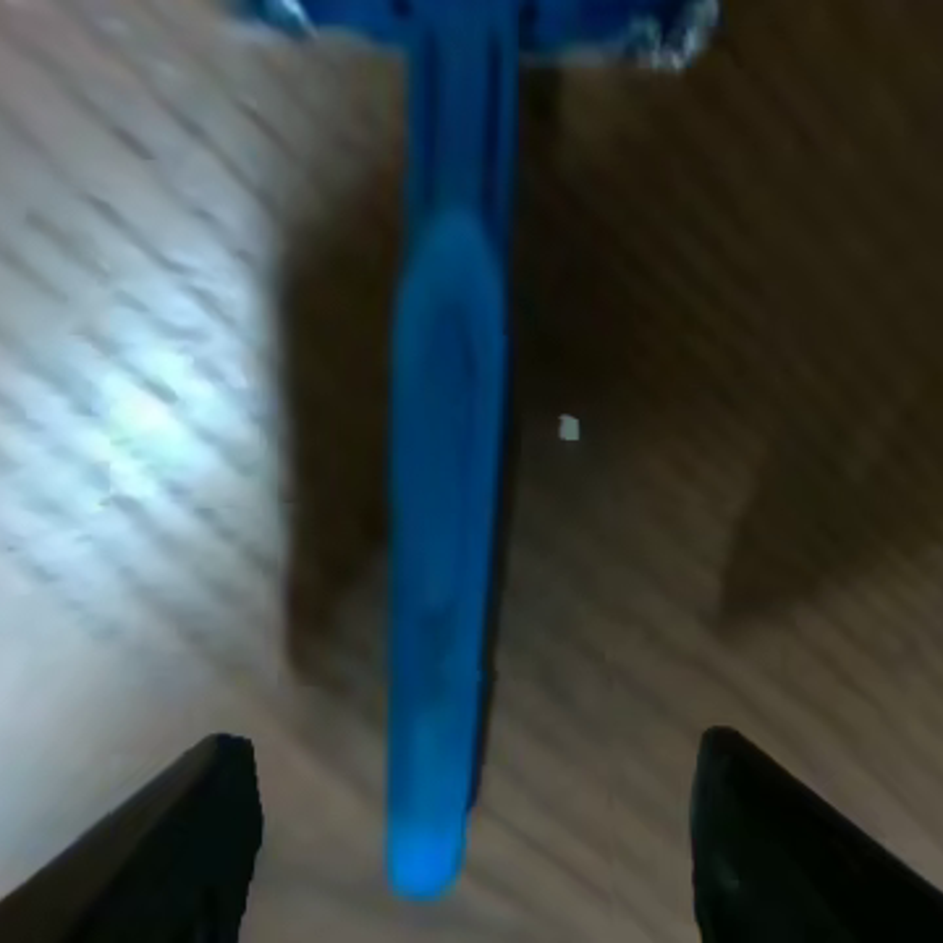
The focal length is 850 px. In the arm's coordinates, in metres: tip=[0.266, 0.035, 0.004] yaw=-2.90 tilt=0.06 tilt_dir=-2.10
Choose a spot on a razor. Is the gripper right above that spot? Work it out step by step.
Razor: pixel (451, 472)
Spot straight below the gripper: (441, 722)
Gap right in the picture ≈ 0.000 m
Gap up in the picture ≈ 0.033 m
Picture right, in the arm's axes = (cos(yaw), sin(yaw)) = (cos(-2.90), sin(-2.90)) = (-0.971, -0.239)
Picture up, in the arm's axes = (-sin(yaw), cos(yaw)) = (0.239, -0.971)
Move = gap right × picture right + gap up × picture up = 0.000 × (-0.971, -0.239) + 0.033 × (0.239, -0.971) = (0.008, -0.032) m
Goal = tip + move = (0.266, 0.035) + (0.008, -0.032) = (0.274, 0.003) m
Length of the move = √(0.008² + (-0.032)²) = 0.033 m
Lined up (within 0.02 m)? 0.033 ≥ 0.02, so no
